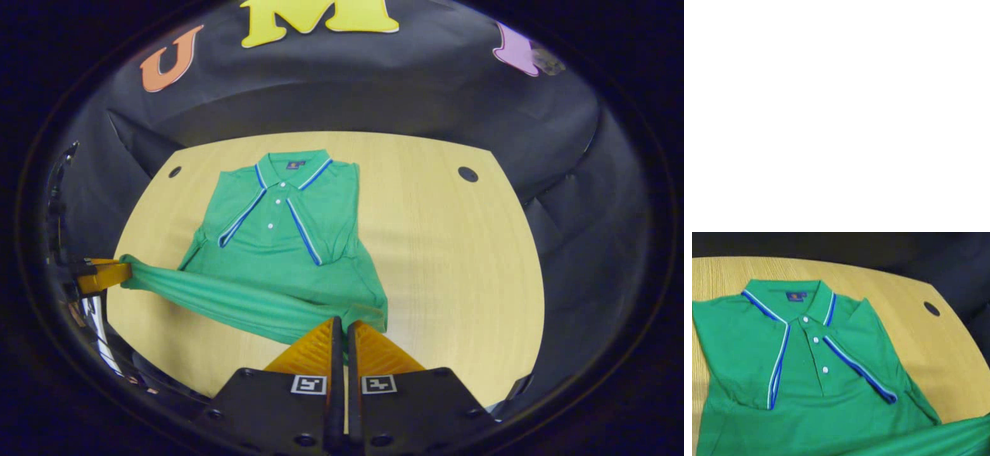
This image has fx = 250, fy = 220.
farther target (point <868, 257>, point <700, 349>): point <868, 257>
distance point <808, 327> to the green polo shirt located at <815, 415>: 163 mm
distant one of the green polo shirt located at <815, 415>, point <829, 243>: point <829, 243>
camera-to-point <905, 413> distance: 375 mm
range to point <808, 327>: 400 mm
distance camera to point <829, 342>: 392 mm
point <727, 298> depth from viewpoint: 376 mm
